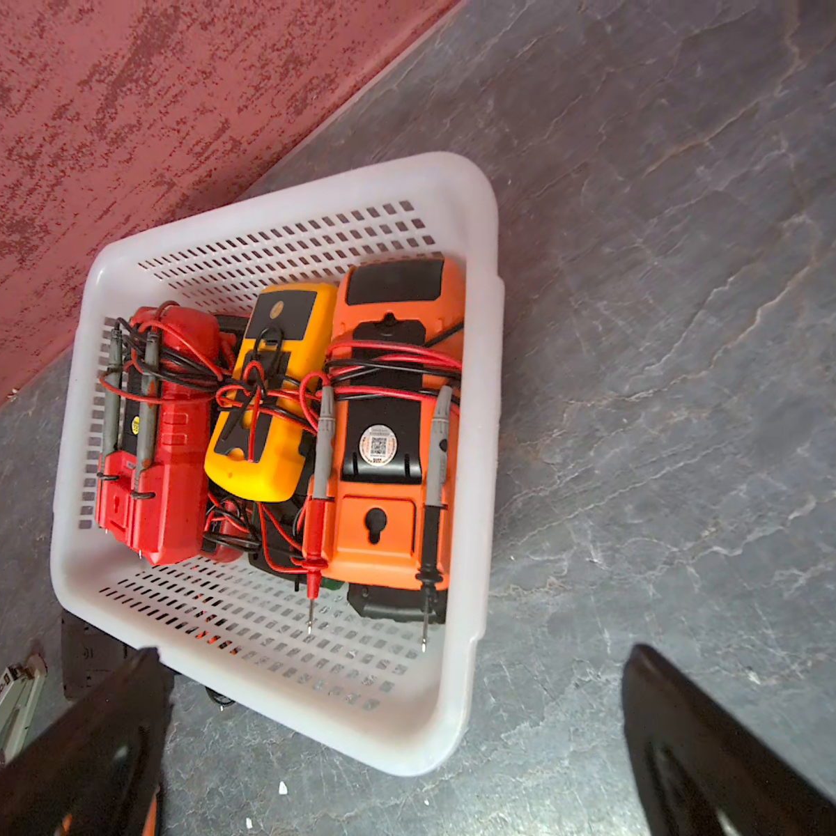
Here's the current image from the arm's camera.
Input: Which side would I find the white basket at [346, 683] on relative to my fingers, left or right? Reply in plain English.
Output: Pretty sure it's left.
Input: How much farther forward along the gripper's pointing direction is the white basket at [346, 683] than the fingertips? Reply in plain English.
Output: 9.6 cm from the fingertips.
Input: Estimate the vertical offset, in the gripper frame, from the end-effector axis to the white basket at [346, 683]. Reply in plain English.
Output: Estimate: 14.0 cm down.
